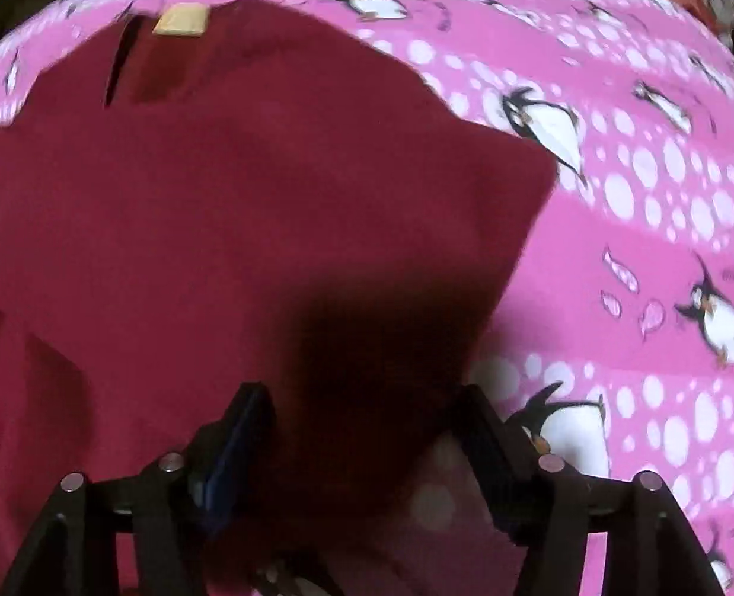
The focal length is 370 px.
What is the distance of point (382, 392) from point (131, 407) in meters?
0.094

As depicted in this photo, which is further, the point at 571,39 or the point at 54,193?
the point at 571,39

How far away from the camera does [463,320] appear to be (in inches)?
4.67

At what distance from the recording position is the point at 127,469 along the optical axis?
106 mm

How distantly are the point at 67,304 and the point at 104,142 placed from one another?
0.289 ft

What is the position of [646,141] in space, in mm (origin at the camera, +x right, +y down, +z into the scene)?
(156, -86, 144)

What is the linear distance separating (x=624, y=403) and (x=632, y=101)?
0.171 meters

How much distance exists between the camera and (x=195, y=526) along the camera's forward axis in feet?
0.202

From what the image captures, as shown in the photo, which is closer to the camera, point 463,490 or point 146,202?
point 463,490

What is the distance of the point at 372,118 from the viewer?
0.440ft

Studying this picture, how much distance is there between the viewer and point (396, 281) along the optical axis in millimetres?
119

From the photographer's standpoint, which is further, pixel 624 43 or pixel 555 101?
pixel 624 43

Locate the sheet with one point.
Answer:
(692, 255)

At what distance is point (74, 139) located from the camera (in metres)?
0.142

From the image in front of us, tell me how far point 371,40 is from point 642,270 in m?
0.172

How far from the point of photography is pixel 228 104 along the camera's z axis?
143mm

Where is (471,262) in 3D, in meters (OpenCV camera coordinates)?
(0.036, -0.012, 0.122)

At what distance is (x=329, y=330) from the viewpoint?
0.116m
